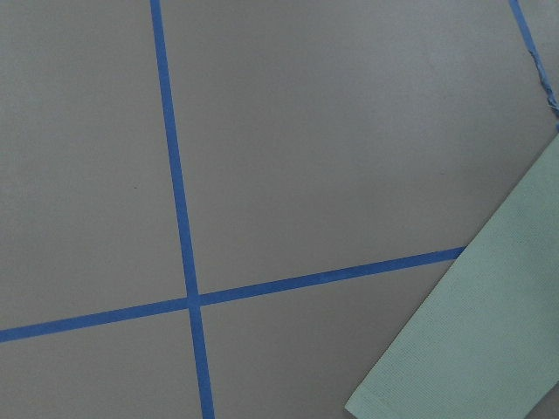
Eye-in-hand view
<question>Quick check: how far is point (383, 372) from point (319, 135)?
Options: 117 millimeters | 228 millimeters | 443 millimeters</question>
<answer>228 millimeters</answer>
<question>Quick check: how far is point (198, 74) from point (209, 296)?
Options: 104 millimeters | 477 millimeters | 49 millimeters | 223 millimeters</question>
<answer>223 millimeters</answer>
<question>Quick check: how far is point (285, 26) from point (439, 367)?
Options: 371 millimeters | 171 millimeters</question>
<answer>371 millimeters</answer>
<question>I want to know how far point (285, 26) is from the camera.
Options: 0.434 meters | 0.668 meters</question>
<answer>0.434 meters</answer>
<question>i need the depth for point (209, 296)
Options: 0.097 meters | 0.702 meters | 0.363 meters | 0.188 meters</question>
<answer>0.363 meters</answer>
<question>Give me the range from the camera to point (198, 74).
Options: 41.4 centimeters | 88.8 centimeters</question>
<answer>41.4 centimeters</answer>
